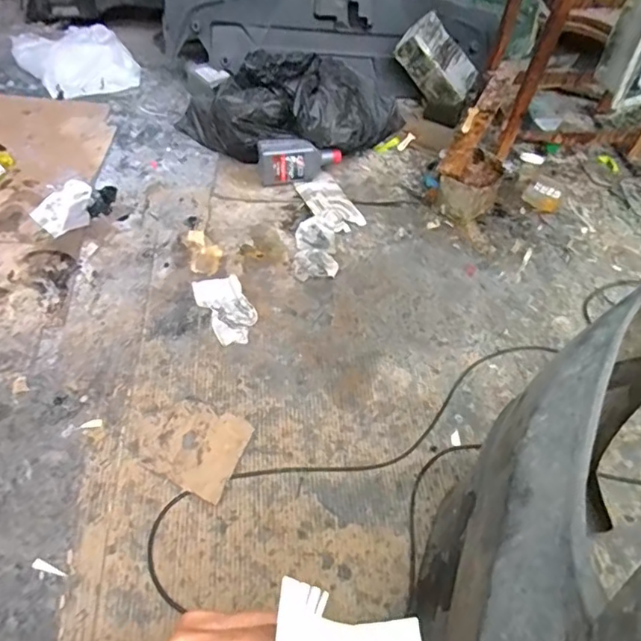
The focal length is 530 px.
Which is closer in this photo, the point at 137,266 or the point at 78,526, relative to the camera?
the point at 78,526

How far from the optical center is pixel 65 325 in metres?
1.09

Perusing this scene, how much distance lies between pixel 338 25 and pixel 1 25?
4.586 ft

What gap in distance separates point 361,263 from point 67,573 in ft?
2.78

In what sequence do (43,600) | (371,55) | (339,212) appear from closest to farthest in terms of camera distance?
(43,600), (339,212), (371,55)

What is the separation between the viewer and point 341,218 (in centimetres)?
135.0

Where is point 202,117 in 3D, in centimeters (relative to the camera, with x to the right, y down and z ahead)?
(-33.8, -58.3, 152.0)

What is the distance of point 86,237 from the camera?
1.27 meters

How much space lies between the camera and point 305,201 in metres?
1.38

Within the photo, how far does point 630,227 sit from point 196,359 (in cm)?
118.8

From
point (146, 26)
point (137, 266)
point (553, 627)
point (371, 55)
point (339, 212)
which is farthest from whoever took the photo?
point (146, 26)

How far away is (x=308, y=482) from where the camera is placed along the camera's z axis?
36.04 inches

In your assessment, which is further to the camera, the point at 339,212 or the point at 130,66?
the point at 130,66

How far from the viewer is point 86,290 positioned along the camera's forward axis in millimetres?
1162

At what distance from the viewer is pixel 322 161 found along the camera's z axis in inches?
56.49

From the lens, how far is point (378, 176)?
59.32 inches

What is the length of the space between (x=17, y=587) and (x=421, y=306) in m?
0.90

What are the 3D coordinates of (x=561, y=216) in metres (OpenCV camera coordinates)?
(0.652, -0.282, 1.432)

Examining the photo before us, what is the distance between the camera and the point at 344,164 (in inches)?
60.15

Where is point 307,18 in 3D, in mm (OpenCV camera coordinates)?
(-41, -947, 1658)

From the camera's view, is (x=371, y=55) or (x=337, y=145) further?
(x=371, y=55)

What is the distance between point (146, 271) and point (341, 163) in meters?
0.65

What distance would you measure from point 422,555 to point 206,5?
63.71 inches
